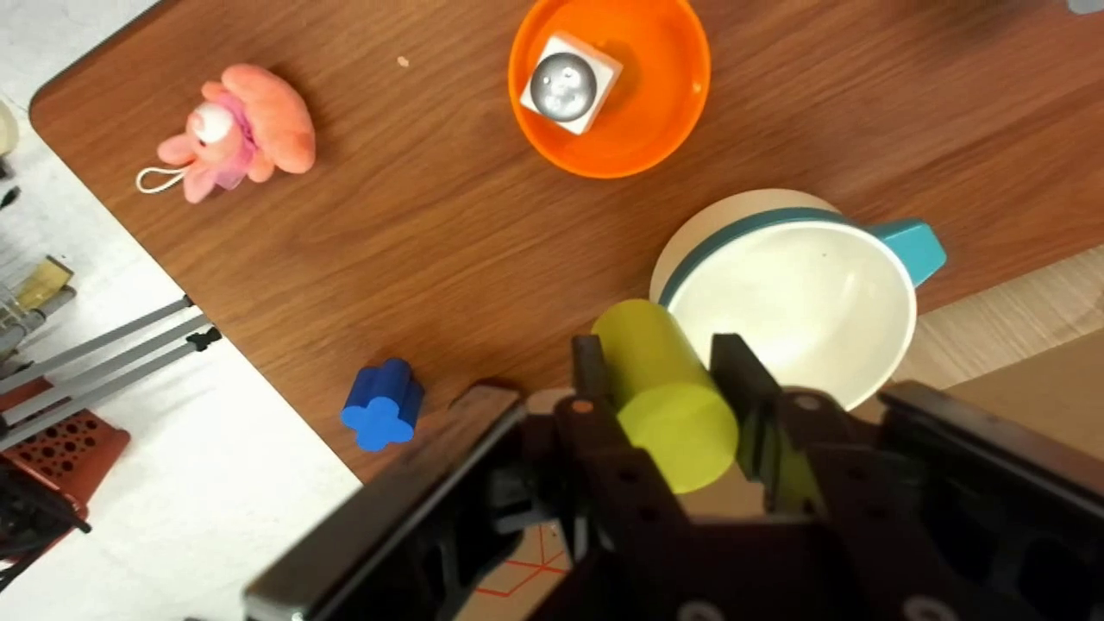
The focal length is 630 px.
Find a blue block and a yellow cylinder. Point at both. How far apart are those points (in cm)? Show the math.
Blue block: pixel (381, 410), depth ≈ 36.8 cm
Yellow cylinder: pixel (676, 417), depth ≈ 13.0 cm
Gap in the image plane ≈ 12.9 cm
Depth gap = 36.8 − 13.0 = 23.8 cm
Total distance = √(gap in the image plane² + depth gap²) = √(12.9² + 23.8²) = 27.1 cm
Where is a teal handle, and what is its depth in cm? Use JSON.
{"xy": [910, 238], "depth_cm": 29.4}
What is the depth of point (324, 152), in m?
0.334
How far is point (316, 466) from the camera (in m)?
1.443
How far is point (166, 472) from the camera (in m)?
1.459
